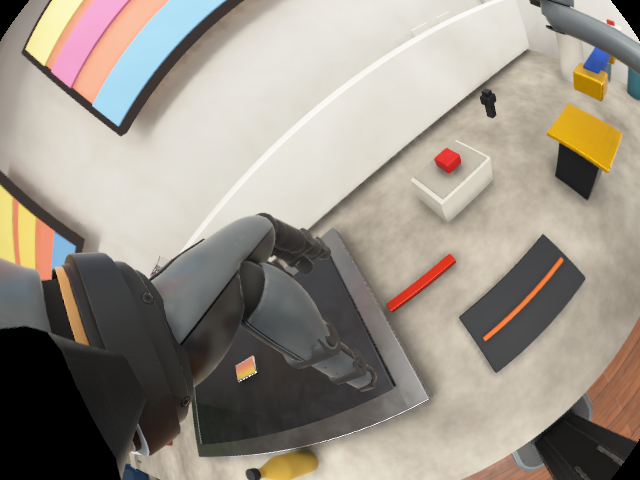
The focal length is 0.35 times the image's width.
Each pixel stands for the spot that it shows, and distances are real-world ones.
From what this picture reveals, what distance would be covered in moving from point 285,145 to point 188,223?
785mm

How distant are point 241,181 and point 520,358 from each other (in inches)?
30.59

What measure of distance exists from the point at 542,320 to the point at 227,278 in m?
0.483

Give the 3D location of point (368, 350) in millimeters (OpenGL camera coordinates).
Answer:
(99, -227, -421)

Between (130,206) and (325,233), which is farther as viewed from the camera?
(130,206)

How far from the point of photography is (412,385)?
330 millimetres

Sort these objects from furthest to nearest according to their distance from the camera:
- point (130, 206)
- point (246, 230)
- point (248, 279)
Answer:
point (130, 206) → point (246, 230) → point (248, 279)

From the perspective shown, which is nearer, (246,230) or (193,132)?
(246,230)

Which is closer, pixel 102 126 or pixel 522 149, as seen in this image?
pixel 522 149

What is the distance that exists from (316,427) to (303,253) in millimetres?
453

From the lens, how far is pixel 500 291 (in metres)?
0.331

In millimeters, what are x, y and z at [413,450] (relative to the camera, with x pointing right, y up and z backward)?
(181, -407, -277)

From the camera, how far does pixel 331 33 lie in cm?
68.4

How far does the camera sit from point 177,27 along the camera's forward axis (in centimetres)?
40.1

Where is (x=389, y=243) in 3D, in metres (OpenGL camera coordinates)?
(0.179, -0.009, -0.568)

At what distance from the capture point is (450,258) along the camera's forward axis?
0.427m

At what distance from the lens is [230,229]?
9.9 centimetres

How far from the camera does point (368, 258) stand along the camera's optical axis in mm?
587

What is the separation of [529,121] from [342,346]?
2.663ft

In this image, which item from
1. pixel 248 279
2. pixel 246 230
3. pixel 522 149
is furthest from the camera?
pixel 522 149

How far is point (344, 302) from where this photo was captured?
1.700 ft

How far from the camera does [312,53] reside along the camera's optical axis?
73.0 centimetres

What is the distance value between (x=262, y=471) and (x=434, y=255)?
0.602 meters
